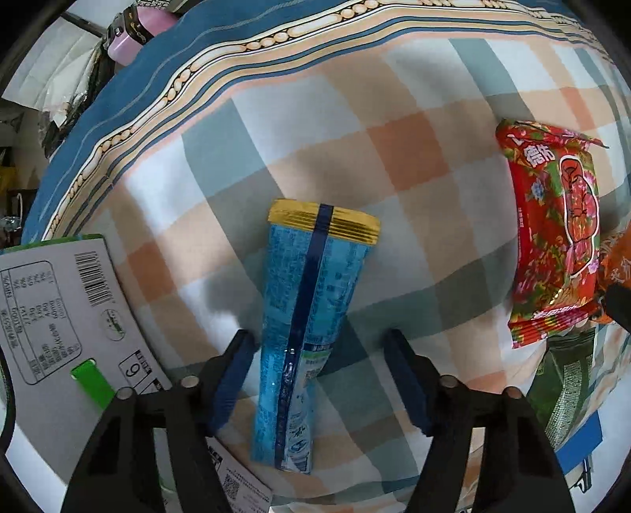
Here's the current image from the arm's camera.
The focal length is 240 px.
Between point <366, 463> and the glossy blue foil packet at <312, 336>, the distance is 10.3 centimetres.
The picture puts the glossy blue foil packet at <312, 336> at a depth of 9.0 centimetres.
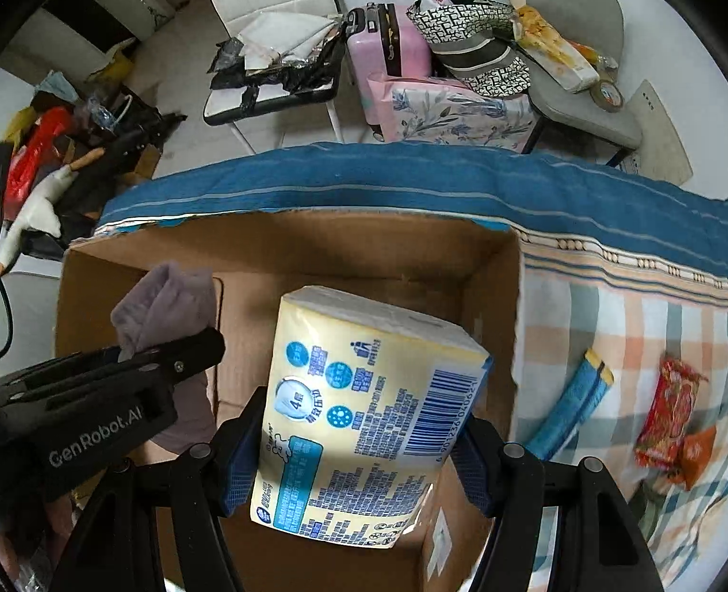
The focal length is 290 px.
Between the box at <368, 259> and the yellow tissue pack at <372, 411>, the distance is 11.3 centimetres.
The picture puts point <310, 141> at a depth of 110.6 centimetres.
